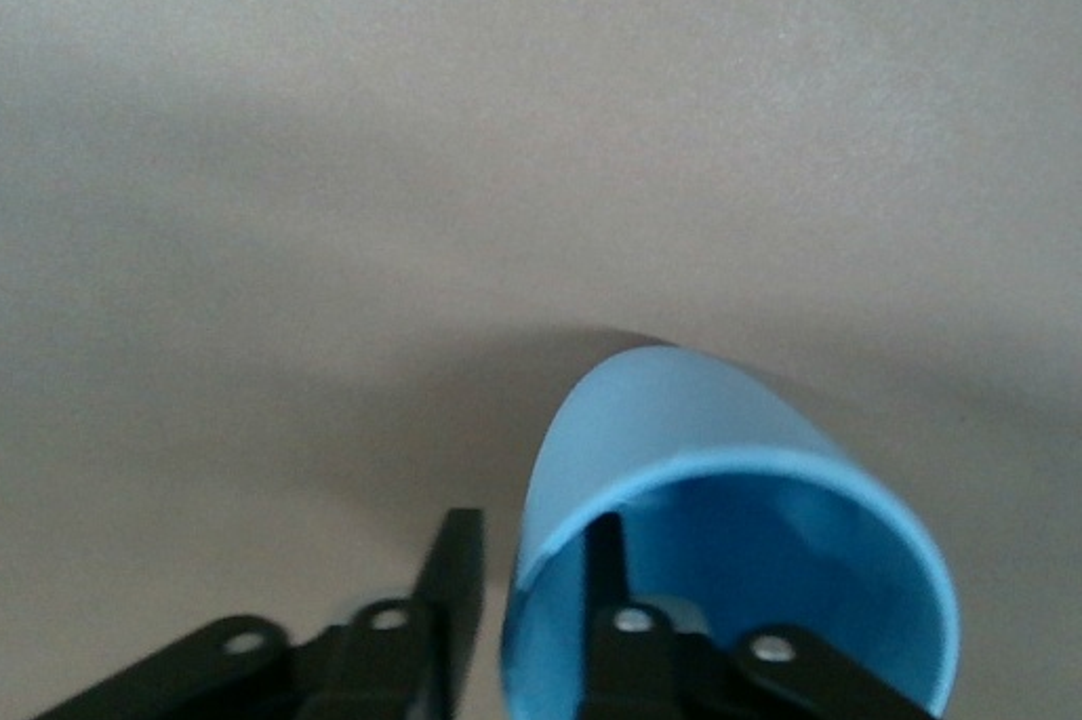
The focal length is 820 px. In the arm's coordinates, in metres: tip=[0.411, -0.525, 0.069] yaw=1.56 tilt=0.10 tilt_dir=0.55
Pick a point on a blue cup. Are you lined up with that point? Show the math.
Blue cup: pixel (756, 525)
Spot straight below the gripper: (532, 591)
Offset right in the image ≈ 0.059 m
Offset up in the image ≈ -0.013 m (measured parallel to the ground, though from here the point appears above the landing spot)
Image right, in the arm's axes = (cos(yaw), sin(yaw)) = (cos(1.56), sin(1.56)) = (0.011, 1.000)
Image up, in the arm's axes = (-sin(yaw), cos(yaw)) = (-1.000, 0.011)
Move = offset right × image right + offset up × image up = 0.059 × (0.011, 1.000) + (-0.013) × (-1.000, 0.011) = (0.014, 0.059) m
Goal = tip + move = (0.411, -0.525) + (0.014, 0.059) = (0.425, -0.466) m
Distance to move = √(0.014² + 0.059²) = 0.061 m
Lined up (within 0.02 m)? 0.061 ≥ 0.02, so no
